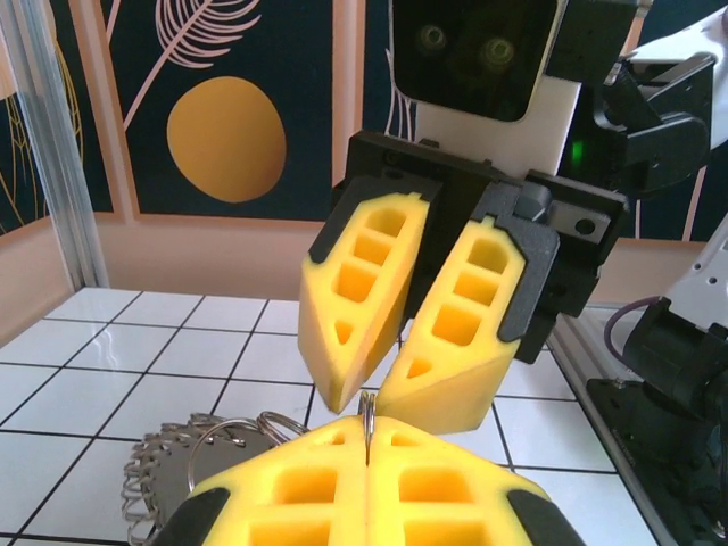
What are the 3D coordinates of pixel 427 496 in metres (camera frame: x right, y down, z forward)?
(0.011, 0.036, 0.074)

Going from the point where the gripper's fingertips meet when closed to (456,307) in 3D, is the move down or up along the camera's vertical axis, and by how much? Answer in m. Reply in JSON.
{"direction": "up", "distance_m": 0.026}

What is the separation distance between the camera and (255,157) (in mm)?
668

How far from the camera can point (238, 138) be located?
0.657m

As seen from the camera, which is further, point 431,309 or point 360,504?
point 431,309

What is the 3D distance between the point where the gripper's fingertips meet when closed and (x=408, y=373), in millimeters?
20

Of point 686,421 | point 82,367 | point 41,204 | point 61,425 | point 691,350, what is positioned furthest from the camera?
point 41,204

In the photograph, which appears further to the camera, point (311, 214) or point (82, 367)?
point (311, 214)

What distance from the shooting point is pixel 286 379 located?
0.525 metres

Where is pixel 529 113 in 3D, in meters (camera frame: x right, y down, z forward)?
(0.050, -0.048, 0.134)

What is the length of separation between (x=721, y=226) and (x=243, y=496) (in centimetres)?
43.4

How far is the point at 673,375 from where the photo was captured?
37.1cm

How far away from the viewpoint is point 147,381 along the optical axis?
51.1cm

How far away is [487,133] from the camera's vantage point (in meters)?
0.148

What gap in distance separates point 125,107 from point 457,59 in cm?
66.4

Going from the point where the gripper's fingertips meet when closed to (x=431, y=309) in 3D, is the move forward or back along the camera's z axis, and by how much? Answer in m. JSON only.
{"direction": "forward", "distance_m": 0.021}

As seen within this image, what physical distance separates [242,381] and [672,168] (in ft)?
1.479

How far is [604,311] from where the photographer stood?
694 mm

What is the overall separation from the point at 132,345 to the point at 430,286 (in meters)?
0.517

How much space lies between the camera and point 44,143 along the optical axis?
2.118 ft

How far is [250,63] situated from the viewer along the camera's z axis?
0.612 metres

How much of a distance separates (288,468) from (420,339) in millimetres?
49

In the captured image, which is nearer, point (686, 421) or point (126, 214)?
point (686, 421)

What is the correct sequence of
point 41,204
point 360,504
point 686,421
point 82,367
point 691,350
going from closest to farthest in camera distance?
point 360,504, point 691,350, point 686,421, point 82,367, point 41,204

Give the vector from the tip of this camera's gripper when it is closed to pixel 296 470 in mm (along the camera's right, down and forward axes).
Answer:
(-12, -3, -22)

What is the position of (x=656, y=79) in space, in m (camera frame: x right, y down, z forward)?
(0.155, -0.103, 0.234)

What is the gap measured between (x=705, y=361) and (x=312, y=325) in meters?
0.372
